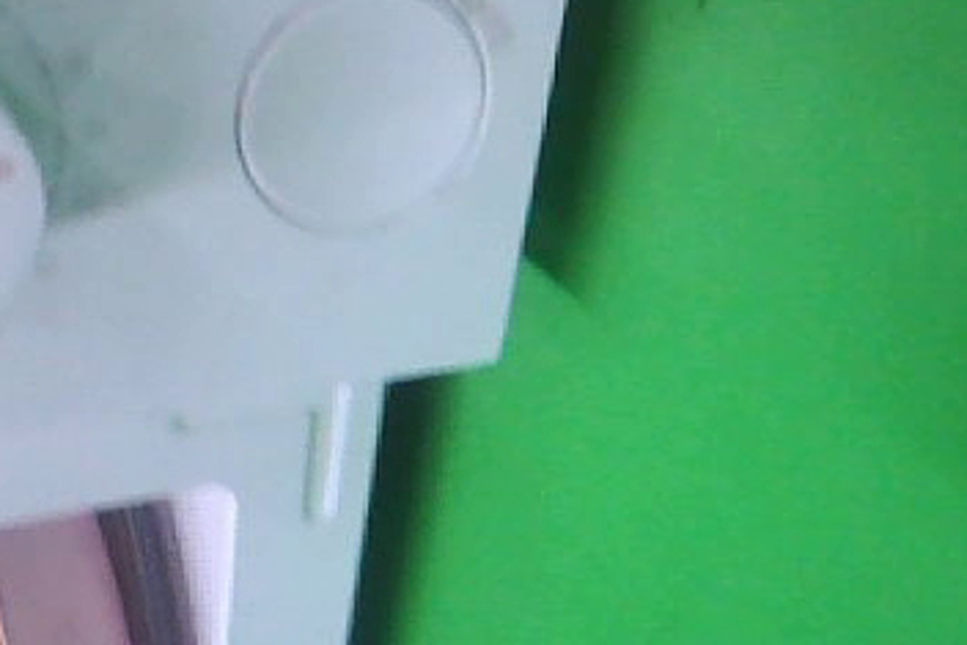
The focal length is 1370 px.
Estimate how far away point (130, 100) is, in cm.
15.9
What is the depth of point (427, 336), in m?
0.203
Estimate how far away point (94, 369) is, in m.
0.181
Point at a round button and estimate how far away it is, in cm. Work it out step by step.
Position in the image: (363, 105)
Edge pixels: (255, 183), (470, 27)
Span in pixels = √((470 - 255)² + (183 - 27)²) = 266 px
Physical span ≈ 3.3 cm
Depth = focal length · physical span / span in pixels = 1370 · 3.3 / 266 = 17.0 cm
